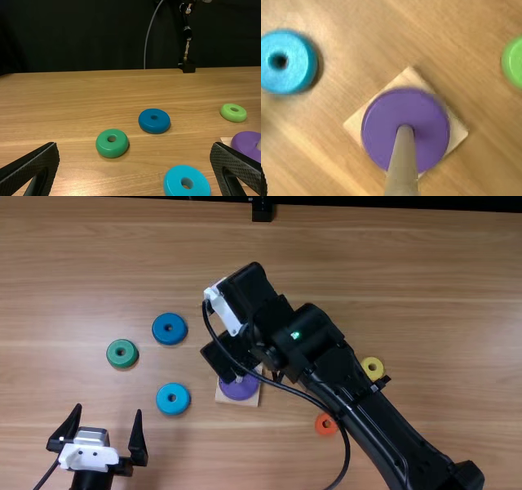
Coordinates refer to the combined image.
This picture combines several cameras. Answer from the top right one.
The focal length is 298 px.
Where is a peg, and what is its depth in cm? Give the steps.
Pixel: (402, 165)
Edge pixels: (386, 174), (417, 174)
Span in pixels = 417 - 386 = 31 px
True span ≈ 1.5 cm
Depth = focal length · true span / span in pixels = 298 · 1.5 / 31 = 14.4 cm
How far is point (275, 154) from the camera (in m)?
0.292
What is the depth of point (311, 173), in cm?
29.2
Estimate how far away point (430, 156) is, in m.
0.252
